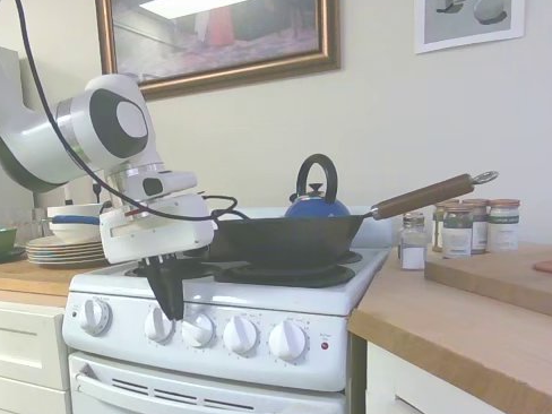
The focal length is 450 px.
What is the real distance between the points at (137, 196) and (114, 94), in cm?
13.4
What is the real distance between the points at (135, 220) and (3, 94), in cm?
22.7
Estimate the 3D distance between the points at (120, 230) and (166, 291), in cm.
11.6
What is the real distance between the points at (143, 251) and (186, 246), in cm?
8.4
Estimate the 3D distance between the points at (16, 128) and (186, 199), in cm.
22.1
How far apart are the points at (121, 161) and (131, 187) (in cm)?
6.2
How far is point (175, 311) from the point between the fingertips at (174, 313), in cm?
1.3
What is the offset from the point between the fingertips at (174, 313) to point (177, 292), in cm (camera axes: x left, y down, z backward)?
-0.4, -3.3, 1.2
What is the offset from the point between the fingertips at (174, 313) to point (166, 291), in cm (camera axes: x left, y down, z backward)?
1.0, -3.5, 1.7
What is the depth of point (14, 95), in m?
0.547
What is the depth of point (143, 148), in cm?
57.4
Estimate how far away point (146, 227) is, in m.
0.637
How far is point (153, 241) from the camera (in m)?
0.631
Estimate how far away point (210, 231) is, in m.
0.598
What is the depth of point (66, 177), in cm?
55.5
